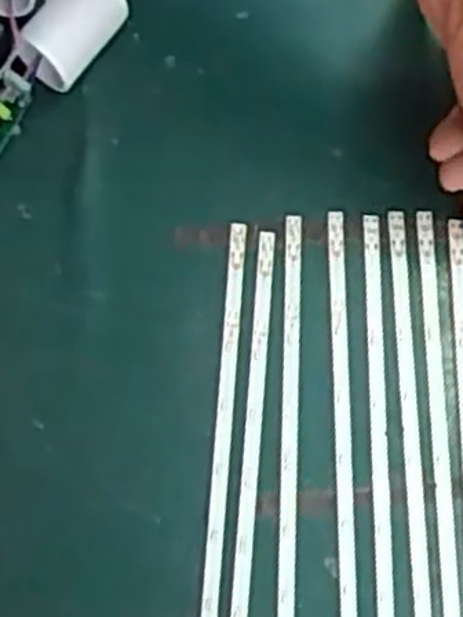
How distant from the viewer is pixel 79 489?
1.177ft

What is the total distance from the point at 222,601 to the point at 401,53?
24.1 cm

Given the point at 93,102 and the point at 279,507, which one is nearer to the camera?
the point at 279,507

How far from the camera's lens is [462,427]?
37.0cm

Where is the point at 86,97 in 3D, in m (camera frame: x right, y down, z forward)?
(-0.062, -0.089, 0.406)

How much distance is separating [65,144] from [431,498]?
8.20 inches

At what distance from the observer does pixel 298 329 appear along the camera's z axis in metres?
0.382

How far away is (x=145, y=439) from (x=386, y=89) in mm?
180

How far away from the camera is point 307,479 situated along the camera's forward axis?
363mm

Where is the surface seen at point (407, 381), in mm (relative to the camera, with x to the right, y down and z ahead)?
(70, 29, 376)

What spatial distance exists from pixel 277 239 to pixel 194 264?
0.116 ft

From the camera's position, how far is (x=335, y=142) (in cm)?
40.4

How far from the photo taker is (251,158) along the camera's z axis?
0.402m

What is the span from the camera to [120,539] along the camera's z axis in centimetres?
35.5

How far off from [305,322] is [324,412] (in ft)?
0.123

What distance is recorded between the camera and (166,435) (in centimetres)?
36.7

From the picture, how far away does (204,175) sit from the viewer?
396 mm

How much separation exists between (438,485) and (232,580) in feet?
0.290

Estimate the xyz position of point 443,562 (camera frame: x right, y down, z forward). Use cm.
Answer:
(8.1, 9.7, 35.5)

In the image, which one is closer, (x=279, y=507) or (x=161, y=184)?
(x=279, y=507)
